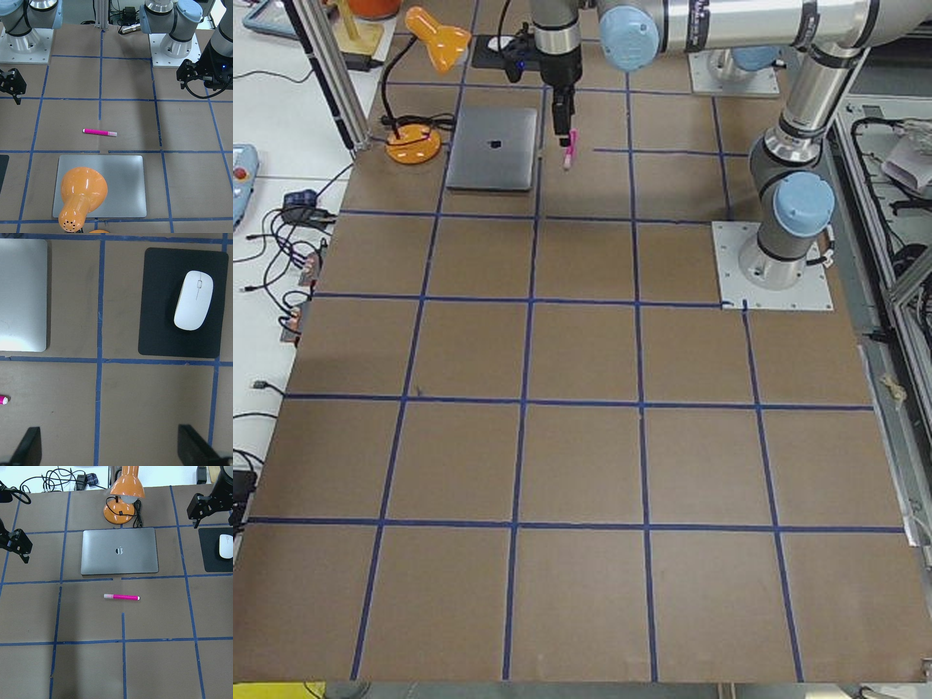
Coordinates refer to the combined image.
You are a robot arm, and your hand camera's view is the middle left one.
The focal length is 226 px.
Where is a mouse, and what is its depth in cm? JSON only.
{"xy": [193, 300], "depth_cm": 42.5}
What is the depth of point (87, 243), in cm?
43.5
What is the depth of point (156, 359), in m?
0.457
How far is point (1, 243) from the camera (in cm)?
43.0
